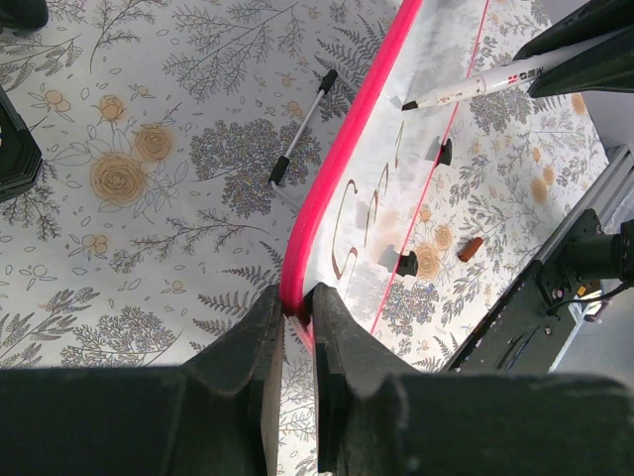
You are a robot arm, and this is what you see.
<question>From where the camera sits, does the spot at (501, 190) lie nearer than the spot at (193, 288)?</question>
<answer>No.</answer>
<question>The spot at (185, 108) is how far from the camera in cm? A rough figure will do. Spell it out.</question>
<answer>Thirty-six centimetres.</answer>
<question>distance from camera to the spot at (563, 28) in cm? A rough figure will do. Spell it out.</question>
<answer>Eighteen centimetres.</answer>
<question>is the spot at (111, 279) nearer to camera compared to the spot at (399, 61)</question>
<answer>No.</answer>
<question>What's the z-distance of the spot at (190, 103) from the camera in cm? A rough figure will do. Spell it out.</question>
<answer>Thirty-six centimetres.</answer>
